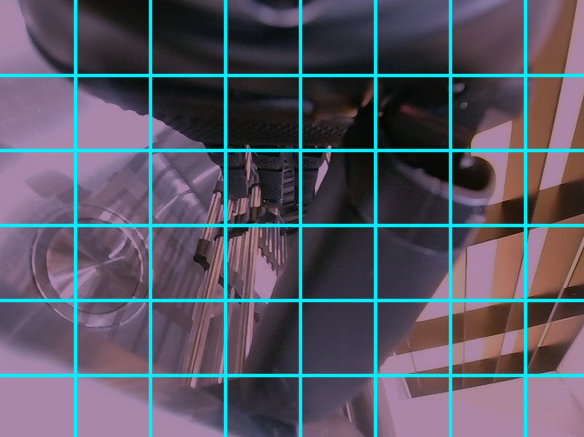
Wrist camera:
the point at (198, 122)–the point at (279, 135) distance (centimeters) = 2.2
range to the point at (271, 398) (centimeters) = 7.9
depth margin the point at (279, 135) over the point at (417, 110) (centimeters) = 2.9
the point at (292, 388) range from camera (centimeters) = 7.4
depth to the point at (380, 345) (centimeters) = 6.5
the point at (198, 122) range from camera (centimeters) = 7.1
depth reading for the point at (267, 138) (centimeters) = 8.4
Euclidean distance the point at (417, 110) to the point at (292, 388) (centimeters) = 7.2
